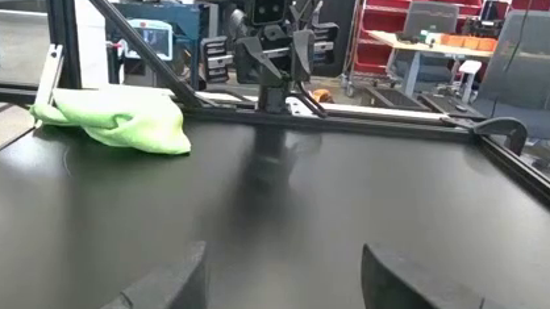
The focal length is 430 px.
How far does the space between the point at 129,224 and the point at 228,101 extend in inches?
16.53

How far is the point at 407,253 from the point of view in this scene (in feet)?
1.42

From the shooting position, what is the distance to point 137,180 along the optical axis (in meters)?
0.52

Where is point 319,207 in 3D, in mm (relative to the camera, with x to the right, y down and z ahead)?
(51, 63, 507)

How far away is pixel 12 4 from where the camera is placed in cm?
494.4

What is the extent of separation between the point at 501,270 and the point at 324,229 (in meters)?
0.18

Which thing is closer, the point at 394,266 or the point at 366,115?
the point at 394,266

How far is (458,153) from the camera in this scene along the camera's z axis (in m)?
0.76

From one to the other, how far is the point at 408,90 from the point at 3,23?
491.3 cm

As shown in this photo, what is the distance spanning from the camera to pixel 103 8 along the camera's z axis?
26.81 inches

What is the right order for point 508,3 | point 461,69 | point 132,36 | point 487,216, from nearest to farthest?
point 487,216
point 132,36
point 461,69
point 508,3

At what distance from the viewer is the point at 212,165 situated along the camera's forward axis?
58.7cm

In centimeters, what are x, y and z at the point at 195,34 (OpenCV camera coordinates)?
(-47.8, -71.0, 256.4)

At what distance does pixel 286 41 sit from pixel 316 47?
46mm

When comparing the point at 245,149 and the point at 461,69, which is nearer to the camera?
the point at 245,149

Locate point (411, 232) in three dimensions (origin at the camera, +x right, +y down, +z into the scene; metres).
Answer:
(0.149, 0.086, 0.475)

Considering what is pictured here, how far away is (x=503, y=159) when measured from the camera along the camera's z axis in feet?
2.38

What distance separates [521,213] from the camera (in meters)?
0.55

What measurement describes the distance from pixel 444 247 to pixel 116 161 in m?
0.42

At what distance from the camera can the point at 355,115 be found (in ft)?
2.73

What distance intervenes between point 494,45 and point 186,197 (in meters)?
2.25

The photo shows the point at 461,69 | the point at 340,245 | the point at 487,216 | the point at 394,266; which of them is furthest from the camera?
the point at 461,69
